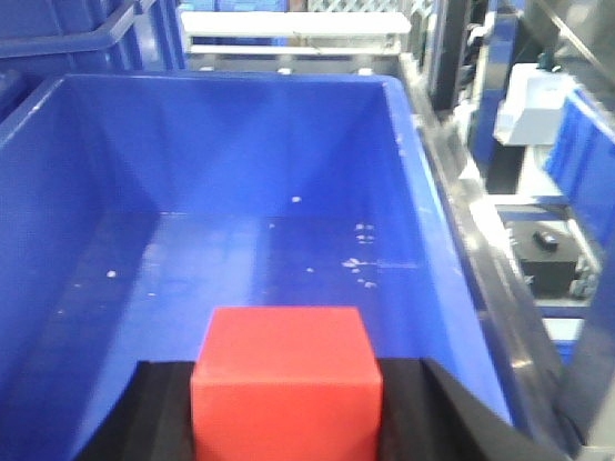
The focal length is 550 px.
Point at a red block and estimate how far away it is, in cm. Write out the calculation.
Position in the image: (288, 383)
Edges: (193, 419), (379, 419)
Size in the image = 379 - 193 = 186 px
Real size ~ 3.3 cm
Distance from the camera = focal length * real size / size in the image = 550 * 3.3 / 186 = 9.8 cm
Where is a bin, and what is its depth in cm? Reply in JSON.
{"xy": [90, 238], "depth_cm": 61.1}
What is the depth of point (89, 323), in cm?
51.7
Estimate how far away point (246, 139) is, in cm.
59.7
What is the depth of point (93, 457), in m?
0.08
